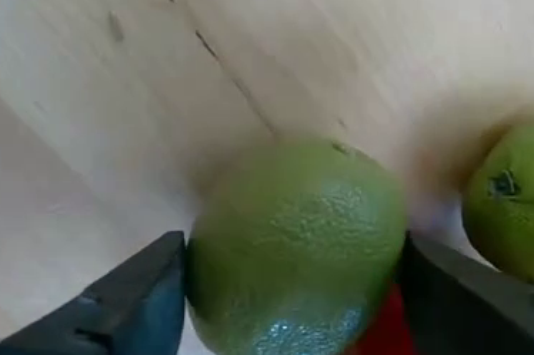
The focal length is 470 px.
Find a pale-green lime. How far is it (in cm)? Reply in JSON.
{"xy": [296, 254], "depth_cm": 9.0}
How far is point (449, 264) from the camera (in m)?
0.086
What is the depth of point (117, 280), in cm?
7.6
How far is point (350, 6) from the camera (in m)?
0.112
